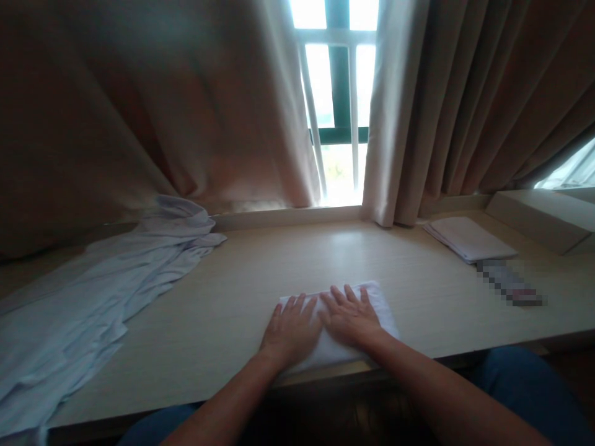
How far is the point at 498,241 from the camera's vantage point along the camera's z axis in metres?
0.469

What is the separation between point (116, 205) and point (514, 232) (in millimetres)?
1529

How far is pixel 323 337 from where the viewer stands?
1.225ft

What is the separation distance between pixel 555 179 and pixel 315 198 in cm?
202.1

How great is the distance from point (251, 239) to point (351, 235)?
0.389m

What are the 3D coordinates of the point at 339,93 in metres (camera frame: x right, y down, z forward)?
(0.128, -0.533, 0.598)

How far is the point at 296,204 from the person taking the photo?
2.615ft

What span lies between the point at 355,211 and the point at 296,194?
0.810 ft

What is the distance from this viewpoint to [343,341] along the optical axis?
1.152 feet

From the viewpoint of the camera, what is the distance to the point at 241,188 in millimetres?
804

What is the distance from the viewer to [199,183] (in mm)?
799

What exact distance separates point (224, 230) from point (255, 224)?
0.387 ft

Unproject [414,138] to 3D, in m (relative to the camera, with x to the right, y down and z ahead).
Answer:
(0.308, -0.308, 0.470)

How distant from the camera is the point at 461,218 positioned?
1.957ft

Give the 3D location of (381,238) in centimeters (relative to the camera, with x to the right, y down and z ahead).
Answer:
(31.2, 7.7, 68.8)

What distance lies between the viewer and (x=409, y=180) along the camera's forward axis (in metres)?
0.544

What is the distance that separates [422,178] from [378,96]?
1.022 feet

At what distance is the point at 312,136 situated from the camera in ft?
2.216
